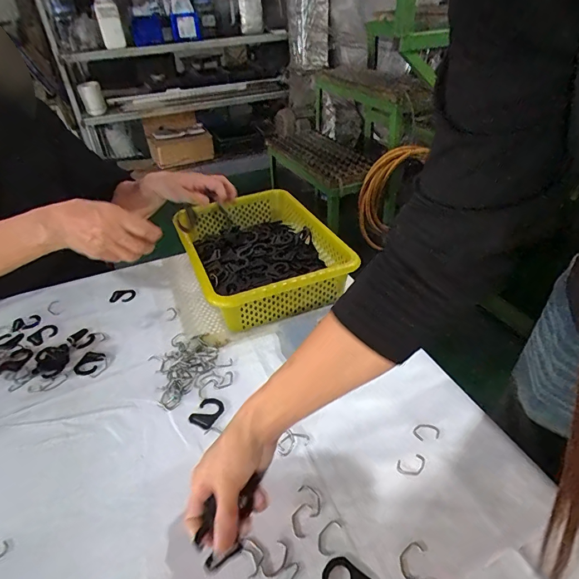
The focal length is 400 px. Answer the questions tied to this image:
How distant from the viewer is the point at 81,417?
53.0 cm

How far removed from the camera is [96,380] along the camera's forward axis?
584mm

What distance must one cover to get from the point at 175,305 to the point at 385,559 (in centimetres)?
49.7

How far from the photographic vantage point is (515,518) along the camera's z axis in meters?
0.404

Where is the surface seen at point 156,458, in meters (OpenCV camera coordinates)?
(-0.161, 0.205, 0.480)

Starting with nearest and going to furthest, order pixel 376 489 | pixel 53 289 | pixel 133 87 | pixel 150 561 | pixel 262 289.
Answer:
pixel 150 561, pixel 376 489, pixel 262 289, pixel 53 289, pixel 133 87

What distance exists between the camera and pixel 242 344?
626 millimetres

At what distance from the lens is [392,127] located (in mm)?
1359

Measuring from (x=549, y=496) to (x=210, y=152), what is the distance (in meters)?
2.719

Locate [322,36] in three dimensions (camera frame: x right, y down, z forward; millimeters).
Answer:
(191, -1480, 2318)

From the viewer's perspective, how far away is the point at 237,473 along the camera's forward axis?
350 millimetres

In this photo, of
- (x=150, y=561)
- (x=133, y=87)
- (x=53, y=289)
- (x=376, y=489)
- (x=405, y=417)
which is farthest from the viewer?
(x=133, y=87)

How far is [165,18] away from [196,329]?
7.531 feet

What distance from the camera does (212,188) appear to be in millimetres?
677

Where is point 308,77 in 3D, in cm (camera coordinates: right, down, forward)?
(11.0, -125.0, 233.1)

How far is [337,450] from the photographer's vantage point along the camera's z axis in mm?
471

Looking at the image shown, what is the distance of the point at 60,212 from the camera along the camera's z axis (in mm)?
488

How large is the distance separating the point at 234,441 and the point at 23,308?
0.571 metres

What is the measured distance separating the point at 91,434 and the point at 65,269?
350 millimetres

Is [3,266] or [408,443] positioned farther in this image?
[3,266]

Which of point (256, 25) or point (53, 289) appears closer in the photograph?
point (53, 289)

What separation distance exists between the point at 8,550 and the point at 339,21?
2614mm

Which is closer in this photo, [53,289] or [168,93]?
[53,289]
